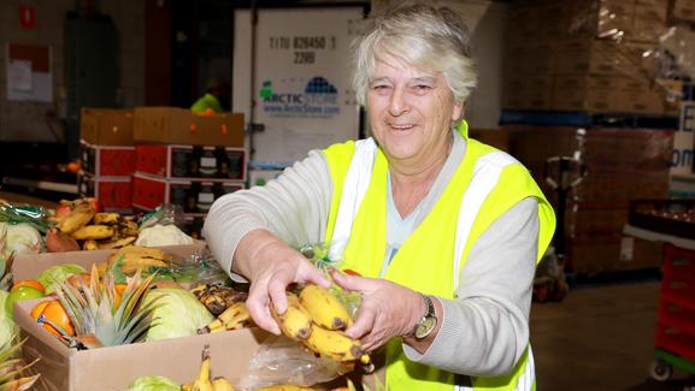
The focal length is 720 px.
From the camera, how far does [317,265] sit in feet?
4.73

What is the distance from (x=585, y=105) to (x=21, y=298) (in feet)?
19.2

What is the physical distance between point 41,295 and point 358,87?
924 mm

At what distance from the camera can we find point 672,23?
6.99 meters

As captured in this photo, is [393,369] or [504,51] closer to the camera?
[393,369]

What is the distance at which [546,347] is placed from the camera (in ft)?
16.9

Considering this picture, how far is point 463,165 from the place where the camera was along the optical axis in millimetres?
1661

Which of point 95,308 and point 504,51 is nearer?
point 95,308

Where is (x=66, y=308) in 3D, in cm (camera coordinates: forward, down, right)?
(143, 22, -56)

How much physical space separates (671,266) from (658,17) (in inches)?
128

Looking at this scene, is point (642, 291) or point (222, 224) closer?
point (222, 224)

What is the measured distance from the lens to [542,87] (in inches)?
277

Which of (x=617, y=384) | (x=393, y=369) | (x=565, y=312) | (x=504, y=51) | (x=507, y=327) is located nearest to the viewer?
(x=507, y=327)

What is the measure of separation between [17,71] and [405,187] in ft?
27.4

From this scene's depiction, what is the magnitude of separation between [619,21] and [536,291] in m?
2.60

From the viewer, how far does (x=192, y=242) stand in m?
2.56

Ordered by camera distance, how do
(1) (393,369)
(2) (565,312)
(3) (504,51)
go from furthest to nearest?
(3) (504,51) > (2) (565,312) > (1) (393,369)

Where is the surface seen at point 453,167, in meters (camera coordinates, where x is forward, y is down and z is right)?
(1.67, -0.06, 0.25)

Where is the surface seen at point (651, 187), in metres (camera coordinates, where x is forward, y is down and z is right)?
(7.17, -0.08, 3.02)

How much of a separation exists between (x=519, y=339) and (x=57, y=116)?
343 inches

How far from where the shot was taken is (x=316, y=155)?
71.9 inches

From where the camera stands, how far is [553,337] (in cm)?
539

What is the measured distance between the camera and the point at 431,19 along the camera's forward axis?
1549 millimetres
